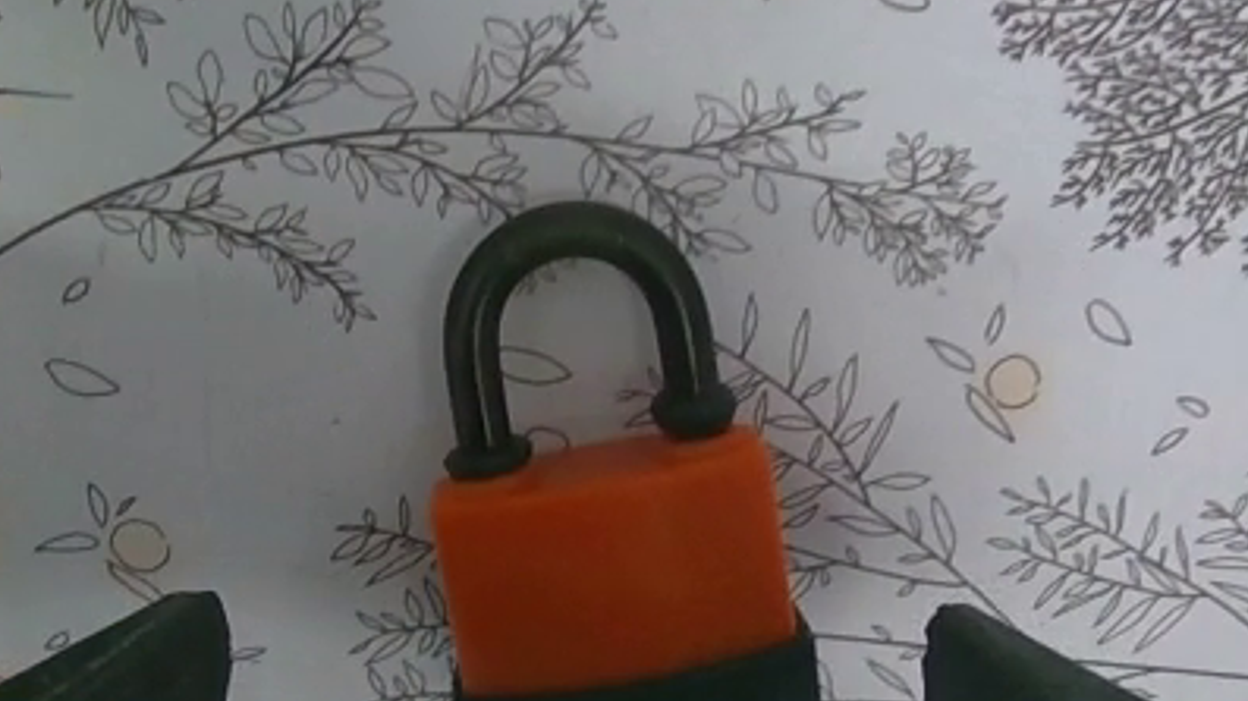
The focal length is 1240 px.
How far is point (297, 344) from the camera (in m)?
0.155
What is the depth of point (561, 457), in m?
0.155
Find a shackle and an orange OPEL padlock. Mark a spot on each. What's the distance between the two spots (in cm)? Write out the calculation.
Shackle: pixel (693, 407), depth ≈ 15.0 cm
Orange OPEL padlock: pixel (630, 636), depth ≈ 14.7 cm
Gap in the image plane ≈ 2.9 cm
Depth gap = 15.0 - 14.7 = 0.3 cm
Straight-line distance = sqrt(gap in the image plane^2 + depth gap^2) = sqrt(2.9^2 + 0.3^2) = 2.9 cm
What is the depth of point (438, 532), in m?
0.148
